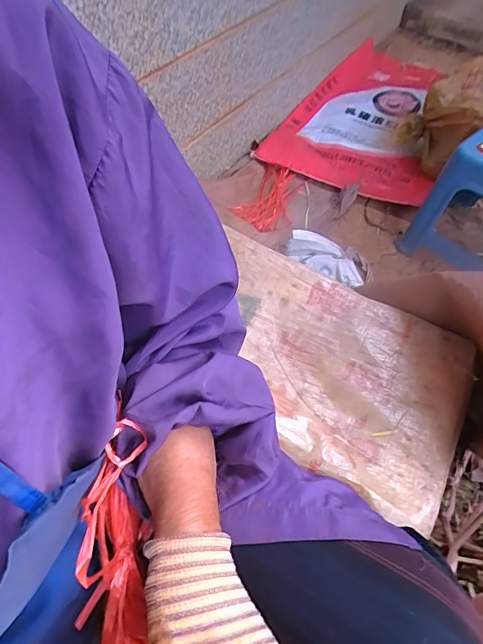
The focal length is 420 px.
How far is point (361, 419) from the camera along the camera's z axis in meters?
0.58

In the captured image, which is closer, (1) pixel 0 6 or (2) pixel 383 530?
(1) pixel 0 6

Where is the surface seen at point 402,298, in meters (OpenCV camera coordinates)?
(0.267, -0.039, 0.689)

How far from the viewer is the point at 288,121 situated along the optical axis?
1302 millimetres

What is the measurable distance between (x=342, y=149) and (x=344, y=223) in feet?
0.80

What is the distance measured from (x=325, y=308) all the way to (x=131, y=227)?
50.7 centimetres

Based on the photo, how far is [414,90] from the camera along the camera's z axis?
56.72 inches

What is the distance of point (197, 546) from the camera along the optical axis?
25.0 centimetres

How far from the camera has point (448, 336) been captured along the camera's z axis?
2.174 feet

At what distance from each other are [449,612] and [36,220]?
32.1 centimetres

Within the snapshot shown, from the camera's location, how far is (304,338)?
665 mm

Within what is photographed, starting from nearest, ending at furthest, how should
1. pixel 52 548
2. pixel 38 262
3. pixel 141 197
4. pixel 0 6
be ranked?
pixel 0 6
pixel 38 262
pixel 141 197
pixel 52 548

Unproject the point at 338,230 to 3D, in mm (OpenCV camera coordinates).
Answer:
(259, -243, 1112)

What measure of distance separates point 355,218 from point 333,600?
101.3cm

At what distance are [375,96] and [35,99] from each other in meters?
1.51

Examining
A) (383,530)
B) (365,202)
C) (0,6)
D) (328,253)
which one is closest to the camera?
(0,6)

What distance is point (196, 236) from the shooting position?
0.920 feet

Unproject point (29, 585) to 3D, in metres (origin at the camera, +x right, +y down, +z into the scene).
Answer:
(-0.130, 0.162, 0.255)

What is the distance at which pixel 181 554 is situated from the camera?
0.25 meters

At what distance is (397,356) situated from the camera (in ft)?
2.08

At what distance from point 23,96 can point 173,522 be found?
240mm

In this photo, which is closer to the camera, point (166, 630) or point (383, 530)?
point (166, 630)

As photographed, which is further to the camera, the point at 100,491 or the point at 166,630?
the point at 100,491
